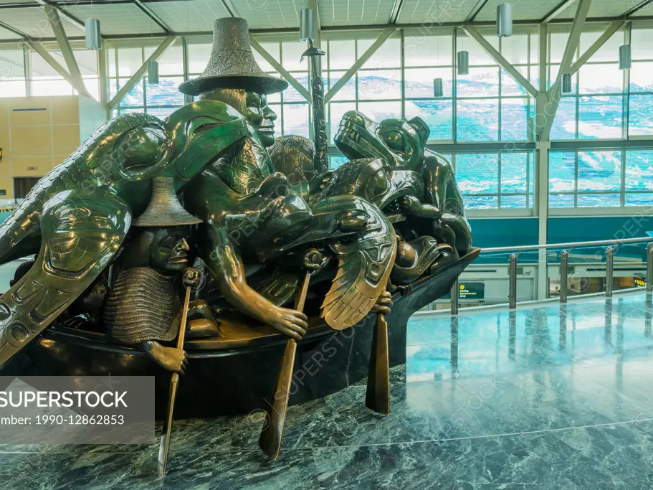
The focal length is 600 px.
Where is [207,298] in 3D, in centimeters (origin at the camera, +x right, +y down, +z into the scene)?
(-59, 26, 297)

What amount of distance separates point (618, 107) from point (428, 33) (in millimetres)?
5854

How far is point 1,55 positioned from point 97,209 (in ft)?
60.2

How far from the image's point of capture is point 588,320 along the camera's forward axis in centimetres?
560

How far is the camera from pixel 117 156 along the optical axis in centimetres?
260

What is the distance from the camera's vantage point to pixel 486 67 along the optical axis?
1765 centimetres

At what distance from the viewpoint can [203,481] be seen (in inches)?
96.3

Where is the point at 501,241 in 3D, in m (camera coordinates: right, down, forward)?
(4.96, -0.10, 17.25)

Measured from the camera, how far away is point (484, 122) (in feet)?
58.3

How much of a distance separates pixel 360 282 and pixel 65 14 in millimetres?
14652

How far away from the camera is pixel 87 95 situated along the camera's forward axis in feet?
51.8

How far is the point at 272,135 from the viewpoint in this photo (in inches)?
149

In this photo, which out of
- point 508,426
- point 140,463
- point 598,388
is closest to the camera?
point 140,463

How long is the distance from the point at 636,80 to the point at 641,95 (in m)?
0.45

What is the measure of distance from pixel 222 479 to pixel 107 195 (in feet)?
4.15

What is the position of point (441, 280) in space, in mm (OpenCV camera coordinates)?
(762, 238, 4035)

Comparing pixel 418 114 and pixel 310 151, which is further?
pixel 418 114

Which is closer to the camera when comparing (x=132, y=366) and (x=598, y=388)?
(x=132, y=366)

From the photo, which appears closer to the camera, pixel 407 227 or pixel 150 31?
pixel 407 227

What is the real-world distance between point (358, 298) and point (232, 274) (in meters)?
0.62

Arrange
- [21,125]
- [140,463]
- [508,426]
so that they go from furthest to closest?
1. [21,125]
2. [508,426]
3. [140,463]

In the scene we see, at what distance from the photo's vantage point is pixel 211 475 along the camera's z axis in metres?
2.50

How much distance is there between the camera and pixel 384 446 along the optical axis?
9.35 ft
